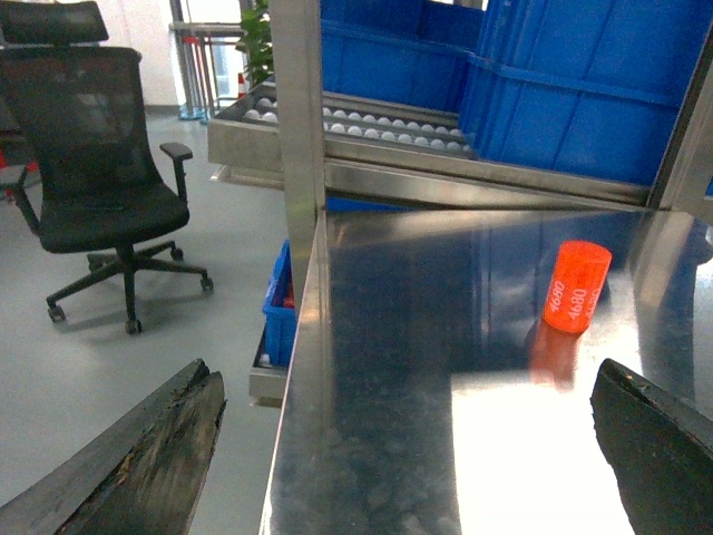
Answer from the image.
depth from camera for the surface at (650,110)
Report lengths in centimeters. ~74.8 centimeters
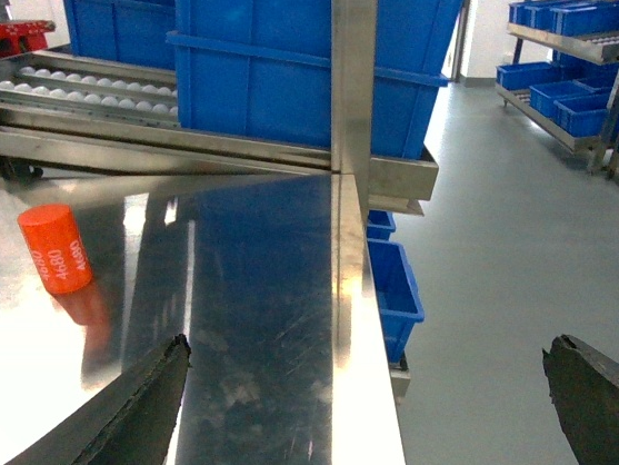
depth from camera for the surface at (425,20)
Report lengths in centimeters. ~70.8 centimeters
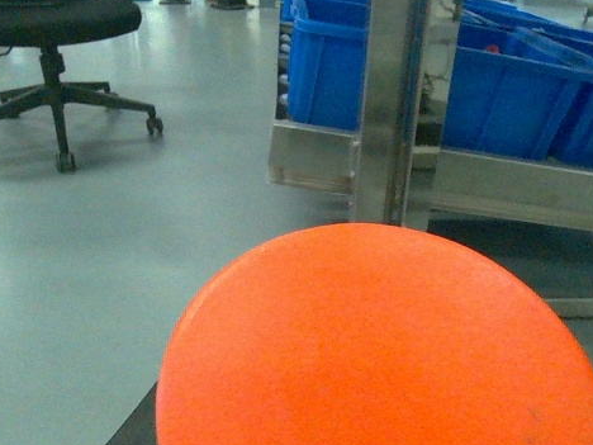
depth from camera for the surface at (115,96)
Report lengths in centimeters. ~173.2 centimeters
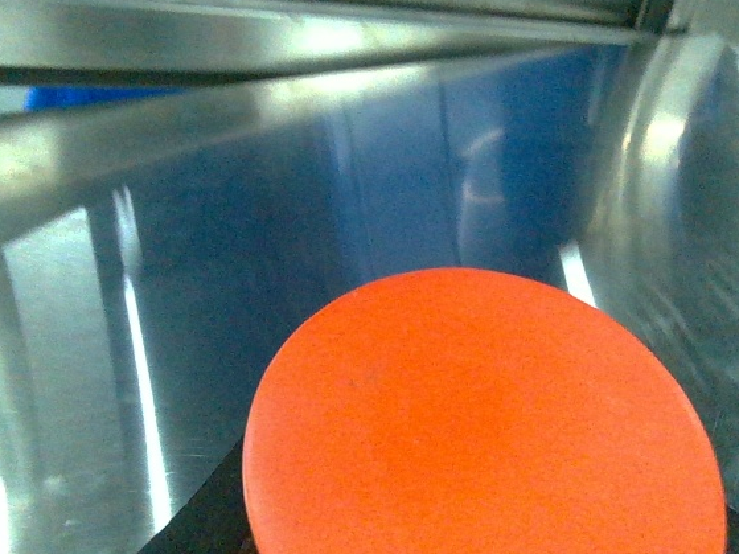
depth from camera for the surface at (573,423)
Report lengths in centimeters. ~6.0 centimeters
